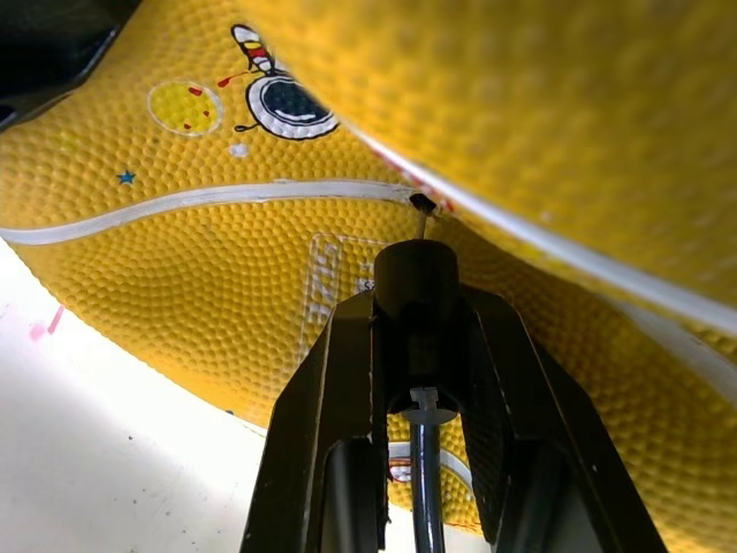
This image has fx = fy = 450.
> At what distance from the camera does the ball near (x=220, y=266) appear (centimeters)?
10.6
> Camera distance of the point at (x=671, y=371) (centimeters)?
7.6
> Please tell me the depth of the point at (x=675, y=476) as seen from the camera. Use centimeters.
7.4
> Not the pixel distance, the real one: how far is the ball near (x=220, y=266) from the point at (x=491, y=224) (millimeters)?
67
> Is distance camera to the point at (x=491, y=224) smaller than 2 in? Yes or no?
no
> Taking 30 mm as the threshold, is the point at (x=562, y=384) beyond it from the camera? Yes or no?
yes
